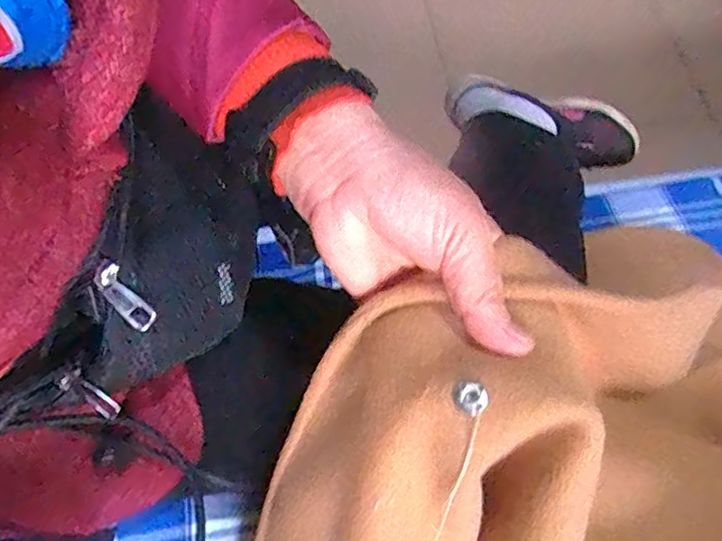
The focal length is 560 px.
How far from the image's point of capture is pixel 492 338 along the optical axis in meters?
0.23

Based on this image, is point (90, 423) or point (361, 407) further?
point (90, 423)

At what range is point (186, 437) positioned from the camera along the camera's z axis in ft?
1.16

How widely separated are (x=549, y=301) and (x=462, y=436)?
0.07 meters

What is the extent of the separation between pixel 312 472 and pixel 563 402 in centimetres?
12.6

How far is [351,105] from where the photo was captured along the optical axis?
0.25 meters

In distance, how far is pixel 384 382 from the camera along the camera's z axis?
9.32 inches

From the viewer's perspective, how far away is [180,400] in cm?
35.4

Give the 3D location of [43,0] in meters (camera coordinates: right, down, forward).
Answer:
(-0.089, -0.076, 0.162)

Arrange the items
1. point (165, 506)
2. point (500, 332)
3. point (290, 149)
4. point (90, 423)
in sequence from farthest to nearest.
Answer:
1. point (165, 506)
2. point (90, 423)
3. point (290, 149)
4. point (500, 332)

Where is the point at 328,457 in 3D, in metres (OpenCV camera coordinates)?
(-0.015, 0.087, 0.261)

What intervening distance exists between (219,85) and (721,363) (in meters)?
0.35

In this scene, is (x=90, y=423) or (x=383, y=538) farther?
(x=90, y=423)

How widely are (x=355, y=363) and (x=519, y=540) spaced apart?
0.338ft

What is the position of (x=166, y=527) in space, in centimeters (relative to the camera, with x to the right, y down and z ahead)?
(-14.9, 19.7, 43.0)

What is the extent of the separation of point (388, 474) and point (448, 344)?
5.9 cm

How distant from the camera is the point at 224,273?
35.4 cm

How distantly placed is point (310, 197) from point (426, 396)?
0.10 m

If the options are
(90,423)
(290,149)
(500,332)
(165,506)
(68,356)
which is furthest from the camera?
(165,506)

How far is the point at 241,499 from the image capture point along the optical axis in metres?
0.44

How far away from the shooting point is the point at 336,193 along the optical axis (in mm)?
245

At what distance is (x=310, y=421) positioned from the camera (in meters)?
0.28

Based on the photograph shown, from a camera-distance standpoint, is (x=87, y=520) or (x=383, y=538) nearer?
(x=383, y=538)
